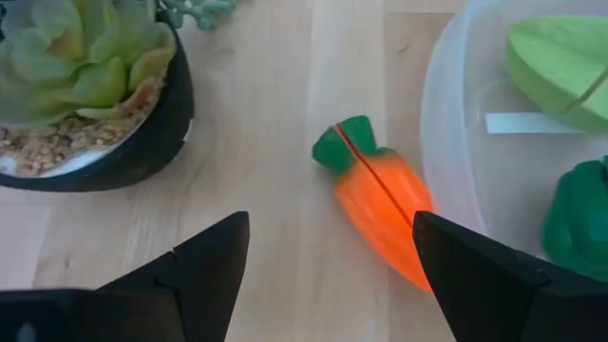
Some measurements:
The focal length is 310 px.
Relative to my fingers, the carrot seen at (381, 214) is on my right.
